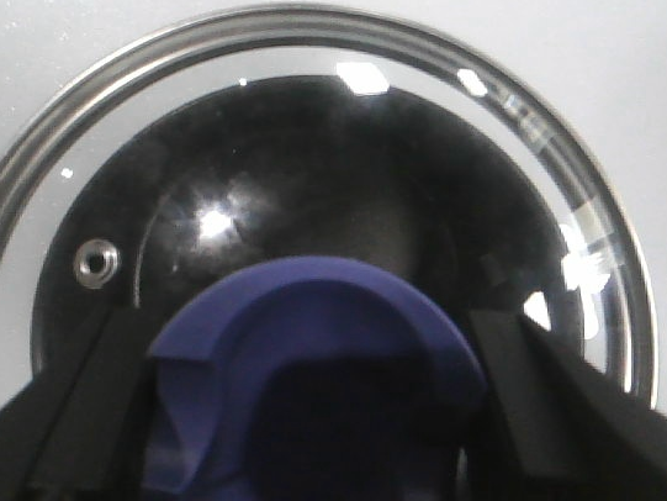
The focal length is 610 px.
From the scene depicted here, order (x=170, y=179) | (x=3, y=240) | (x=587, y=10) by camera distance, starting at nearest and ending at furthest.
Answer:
(x=3, y=240), (x=170, y=179), (x=587, y=10)

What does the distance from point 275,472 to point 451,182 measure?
0.459 ft

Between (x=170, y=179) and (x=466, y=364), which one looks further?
(x=170, y=179)

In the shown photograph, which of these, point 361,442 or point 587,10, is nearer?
point 361,442

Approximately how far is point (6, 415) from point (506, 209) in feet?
0.56

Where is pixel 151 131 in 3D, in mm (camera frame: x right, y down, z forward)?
(-59, -38, 192)

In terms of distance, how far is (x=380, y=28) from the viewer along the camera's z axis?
0.599 feet

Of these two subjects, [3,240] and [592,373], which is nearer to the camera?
[592,373]

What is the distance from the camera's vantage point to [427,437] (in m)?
0.10

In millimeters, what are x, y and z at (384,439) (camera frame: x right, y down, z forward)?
(8, 30, 100)

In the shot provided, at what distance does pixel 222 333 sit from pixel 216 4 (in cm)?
19.1

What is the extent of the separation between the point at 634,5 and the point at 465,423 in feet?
0.79

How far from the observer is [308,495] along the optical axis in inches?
3.90

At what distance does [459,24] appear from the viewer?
26.0 centimetres

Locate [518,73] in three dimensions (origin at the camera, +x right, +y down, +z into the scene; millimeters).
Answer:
(81, -77, 267)

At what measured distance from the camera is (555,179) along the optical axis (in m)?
0.21

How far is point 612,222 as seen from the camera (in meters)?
0.21

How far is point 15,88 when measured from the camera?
243 mm

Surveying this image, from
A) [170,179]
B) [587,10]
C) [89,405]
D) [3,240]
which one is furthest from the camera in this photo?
[587,10]

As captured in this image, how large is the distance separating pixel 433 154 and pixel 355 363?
127 mm

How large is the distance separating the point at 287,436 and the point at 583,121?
0.748 ft

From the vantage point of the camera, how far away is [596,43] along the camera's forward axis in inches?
10.56

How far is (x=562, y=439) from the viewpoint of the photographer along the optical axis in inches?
3.47
